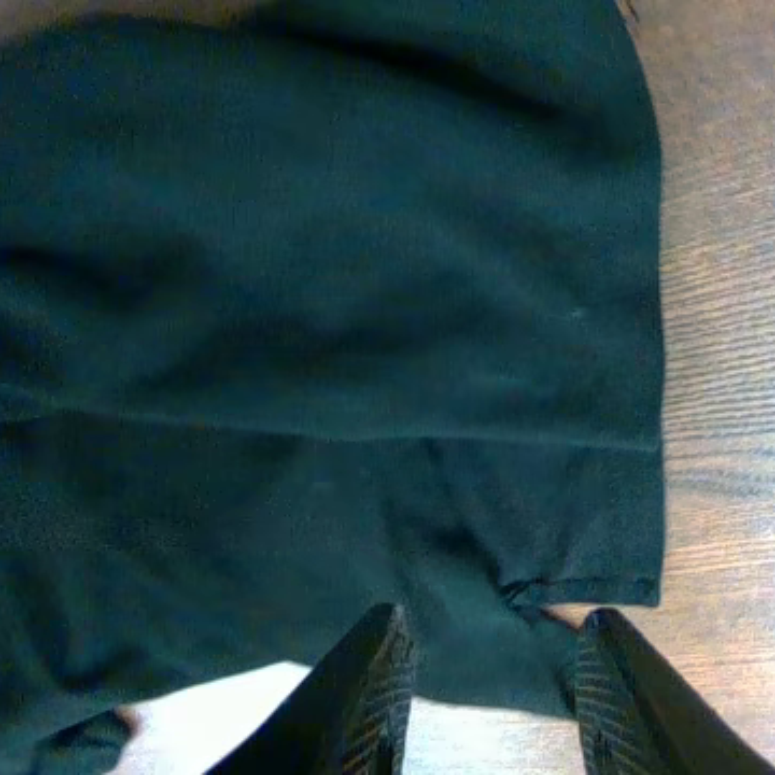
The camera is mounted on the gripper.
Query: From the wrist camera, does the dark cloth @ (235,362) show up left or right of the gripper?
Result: left
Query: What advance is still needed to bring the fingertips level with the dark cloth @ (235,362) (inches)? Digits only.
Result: 5.7
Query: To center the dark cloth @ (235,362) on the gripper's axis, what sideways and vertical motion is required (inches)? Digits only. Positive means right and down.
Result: -3.4, 0.8
